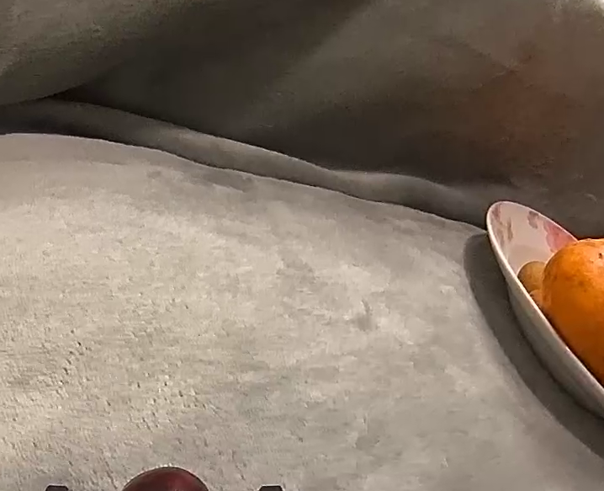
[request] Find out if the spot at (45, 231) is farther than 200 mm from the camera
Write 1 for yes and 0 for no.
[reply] 0
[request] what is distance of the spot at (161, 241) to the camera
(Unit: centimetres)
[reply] Somewhere near 18.3 cm.
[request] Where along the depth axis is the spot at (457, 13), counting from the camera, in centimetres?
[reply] Looks like 24.9 cm.
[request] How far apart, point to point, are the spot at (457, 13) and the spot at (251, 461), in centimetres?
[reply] Best guess: 23.9 cm.
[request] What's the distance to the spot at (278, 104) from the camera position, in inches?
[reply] Somewhere near 10.4 in.
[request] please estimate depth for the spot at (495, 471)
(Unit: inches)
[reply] Somewhere near 6.7 in.
